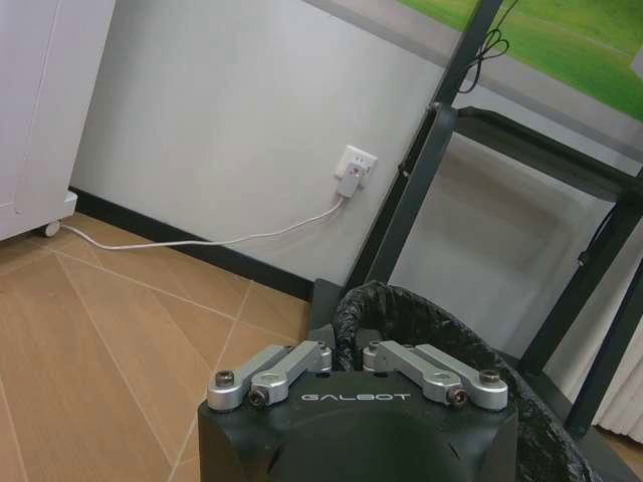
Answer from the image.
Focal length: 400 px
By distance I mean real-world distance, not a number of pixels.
est. distance pixel (117, 47) to pixel (451, 157)	86.1 centimetres.
pixel (272, 206) range from camera	105.1 centimetres.
distant one of pixel (117, 47), pixel (472, 320)	Pixel (472, 320).
which farther pixel (141, 308) or pixel (451, 157)	Pixel (451, 157).
pixel (540, 331) distance from viewpoint	104.1 centimetres.
point-to-point distance pixel (540, 331)–pixel (272, 206)	78.0 centimetres.
pixel (182, 43) distance from viewpoint	93.7 centimetres.
